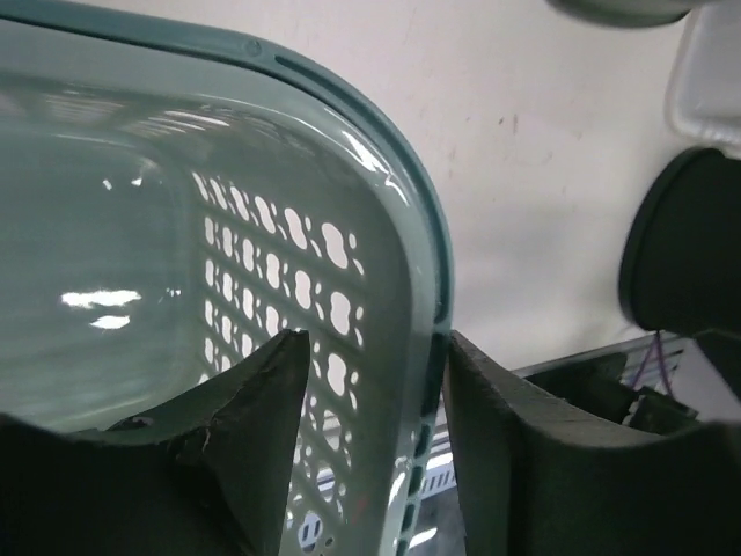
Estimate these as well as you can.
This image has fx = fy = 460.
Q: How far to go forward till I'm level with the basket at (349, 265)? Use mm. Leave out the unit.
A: 13
